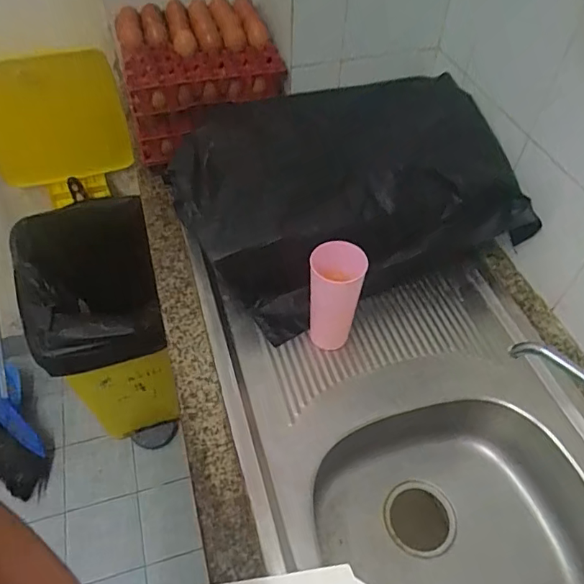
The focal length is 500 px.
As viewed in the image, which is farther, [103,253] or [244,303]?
[103,253]

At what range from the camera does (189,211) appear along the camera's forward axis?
0.817 metres

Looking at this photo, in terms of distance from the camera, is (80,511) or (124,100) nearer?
(124,100)

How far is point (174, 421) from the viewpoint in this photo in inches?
58.95

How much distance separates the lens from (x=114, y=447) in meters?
1.491

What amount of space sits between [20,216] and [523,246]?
1.146 m

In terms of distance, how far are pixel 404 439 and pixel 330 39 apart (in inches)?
28.23

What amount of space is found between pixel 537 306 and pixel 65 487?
4.383 feet

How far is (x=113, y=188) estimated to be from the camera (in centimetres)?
136.9

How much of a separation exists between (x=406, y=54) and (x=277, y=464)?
2.737ft

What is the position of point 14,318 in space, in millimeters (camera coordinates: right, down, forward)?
(-855, 83, 1545)

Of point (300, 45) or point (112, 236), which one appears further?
point (112, 236)

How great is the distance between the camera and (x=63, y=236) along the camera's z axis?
1.245m

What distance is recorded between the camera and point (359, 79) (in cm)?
102.3

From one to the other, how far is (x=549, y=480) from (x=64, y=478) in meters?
1.296

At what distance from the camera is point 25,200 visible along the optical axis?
1.237 meters

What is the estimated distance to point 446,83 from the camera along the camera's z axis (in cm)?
99.0

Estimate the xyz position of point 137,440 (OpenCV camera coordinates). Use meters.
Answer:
(-0.460, 0.443, 1.497)

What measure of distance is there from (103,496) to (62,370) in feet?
1.764

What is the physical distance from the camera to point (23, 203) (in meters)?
1.239

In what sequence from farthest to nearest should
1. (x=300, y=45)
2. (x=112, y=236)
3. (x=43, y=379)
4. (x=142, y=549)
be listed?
(x=43, y=379) > (x=142, y=549) > (x=112, y=236) > (x=300, y=45)

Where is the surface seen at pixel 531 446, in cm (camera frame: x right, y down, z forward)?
(35.8, 23.0, 75.0)

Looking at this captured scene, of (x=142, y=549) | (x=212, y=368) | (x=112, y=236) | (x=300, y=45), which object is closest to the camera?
(x=212, y=368)
